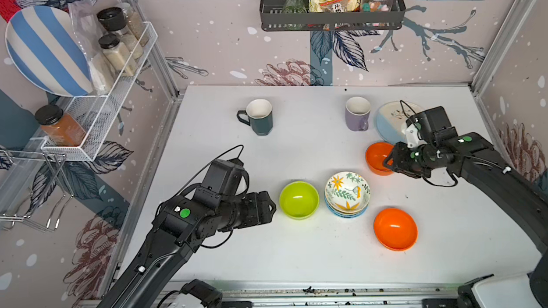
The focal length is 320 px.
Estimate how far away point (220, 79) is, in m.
1.240
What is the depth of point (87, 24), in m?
0.725
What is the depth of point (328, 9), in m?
0.856
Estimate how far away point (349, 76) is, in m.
1.254
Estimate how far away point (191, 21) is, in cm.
106.3
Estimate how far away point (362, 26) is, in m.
0.915
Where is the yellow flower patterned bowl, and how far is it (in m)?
(346, 192), 0.901 m
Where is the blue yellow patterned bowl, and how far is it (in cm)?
(343, 215), 84.2 cm
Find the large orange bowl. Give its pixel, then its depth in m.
(395, 228), 0.865 m
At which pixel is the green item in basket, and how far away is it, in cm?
(293, 5), 94.6 cm
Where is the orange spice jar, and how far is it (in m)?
(58, 128), 0.621 m
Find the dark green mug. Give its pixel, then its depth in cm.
(258, 112), 106.8 cm
